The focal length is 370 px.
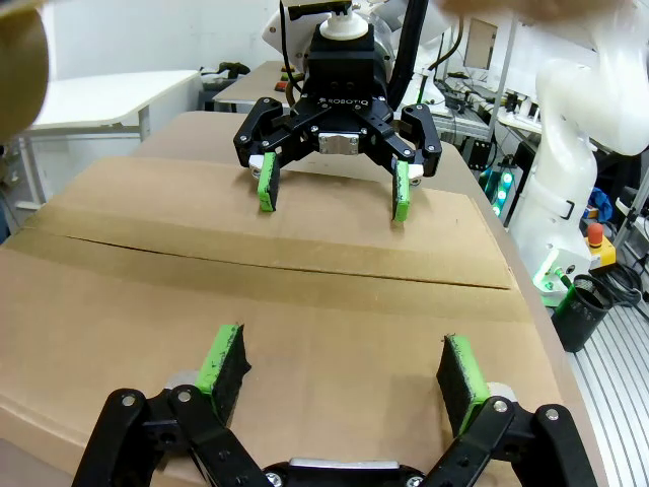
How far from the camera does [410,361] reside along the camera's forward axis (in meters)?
0.164

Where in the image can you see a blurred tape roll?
[20, 82]

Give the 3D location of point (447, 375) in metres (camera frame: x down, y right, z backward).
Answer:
(0.049, 0.052, -0.133)

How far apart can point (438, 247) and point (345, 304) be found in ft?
0.284

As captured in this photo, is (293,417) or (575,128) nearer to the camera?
(293,417)

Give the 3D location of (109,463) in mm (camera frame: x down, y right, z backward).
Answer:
(52, -51, -69)

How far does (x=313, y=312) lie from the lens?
0.186 metres

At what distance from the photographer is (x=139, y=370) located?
0.480ft

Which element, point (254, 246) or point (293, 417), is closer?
point (293, 417)

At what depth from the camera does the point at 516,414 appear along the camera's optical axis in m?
0.092

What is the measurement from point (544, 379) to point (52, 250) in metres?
0.308

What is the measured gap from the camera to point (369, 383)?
0.503 ft

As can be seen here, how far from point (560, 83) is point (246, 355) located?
0.485 m

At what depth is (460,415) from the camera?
4.41 inches

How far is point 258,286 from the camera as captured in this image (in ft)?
0.651

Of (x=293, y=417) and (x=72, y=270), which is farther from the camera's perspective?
(x=72, y=270)

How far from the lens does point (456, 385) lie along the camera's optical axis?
122mm

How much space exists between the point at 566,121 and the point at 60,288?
21.93 inches
